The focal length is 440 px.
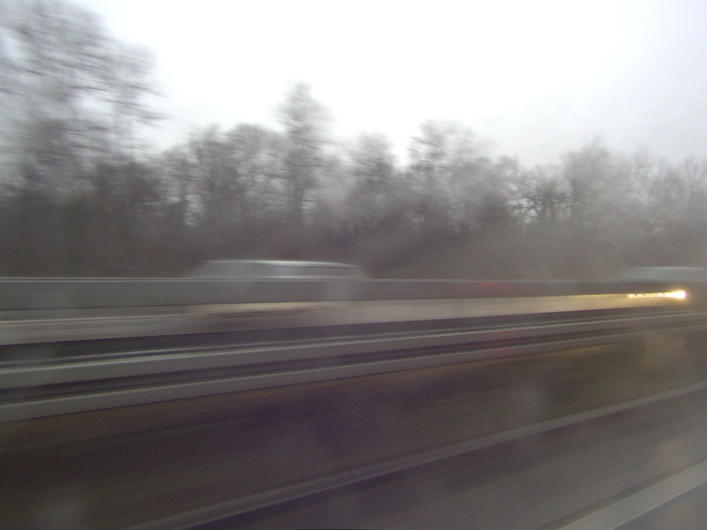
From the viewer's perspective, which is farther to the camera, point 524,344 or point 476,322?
point 476,322

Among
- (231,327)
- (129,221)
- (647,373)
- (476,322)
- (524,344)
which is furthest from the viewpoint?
(129,221)

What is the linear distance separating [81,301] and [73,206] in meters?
34.4

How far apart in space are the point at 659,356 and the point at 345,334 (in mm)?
4631

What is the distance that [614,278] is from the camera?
6.58m

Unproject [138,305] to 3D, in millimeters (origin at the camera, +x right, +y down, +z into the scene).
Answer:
(-1552, 279, 3078)

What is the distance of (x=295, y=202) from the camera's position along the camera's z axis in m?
37.4

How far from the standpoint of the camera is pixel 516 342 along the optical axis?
4.98 m

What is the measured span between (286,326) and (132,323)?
4.85 feet

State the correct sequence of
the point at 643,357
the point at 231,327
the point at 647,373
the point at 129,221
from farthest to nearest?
the point at 129,221
the point at 643,357
the point at 647,373
the point at 231,327

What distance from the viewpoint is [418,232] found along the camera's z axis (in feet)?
157

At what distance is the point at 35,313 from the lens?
9.17 ft

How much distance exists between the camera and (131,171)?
3772cm

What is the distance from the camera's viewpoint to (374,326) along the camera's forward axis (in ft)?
16.0

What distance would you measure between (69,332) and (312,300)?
1895mm

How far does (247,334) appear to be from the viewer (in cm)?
416

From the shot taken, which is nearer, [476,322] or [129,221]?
[476,322]

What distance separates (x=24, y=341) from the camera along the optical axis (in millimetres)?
3150

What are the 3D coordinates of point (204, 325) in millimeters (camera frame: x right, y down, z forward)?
(-1332, 522, 3845)

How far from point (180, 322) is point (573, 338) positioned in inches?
179

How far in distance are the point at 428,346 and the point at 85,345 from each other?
3024 mm

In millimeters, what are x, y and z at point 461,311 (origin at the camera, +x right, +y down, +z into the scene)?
(1399, 579, 5724)

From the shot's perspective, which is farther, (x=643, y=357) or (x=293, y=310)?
(x=643, y=357)
